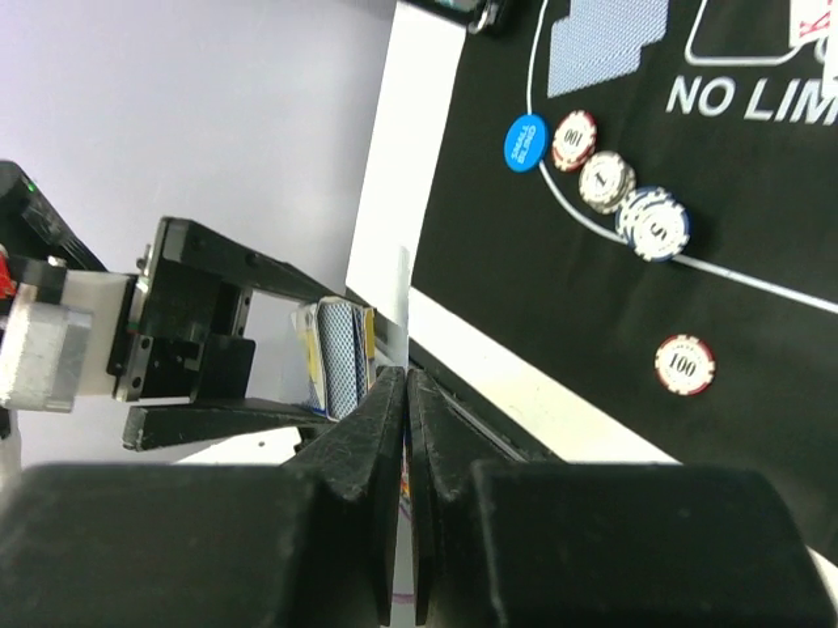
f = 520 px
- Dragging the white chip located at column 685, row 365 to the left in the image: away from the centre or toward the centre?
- toward the centre
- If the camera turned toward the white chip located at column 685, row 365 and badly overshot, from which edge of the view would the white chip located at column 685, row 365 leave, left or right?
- left
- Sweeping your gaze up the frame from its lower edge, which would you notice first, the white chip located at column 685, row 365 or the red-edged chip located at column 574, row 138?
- the white chip
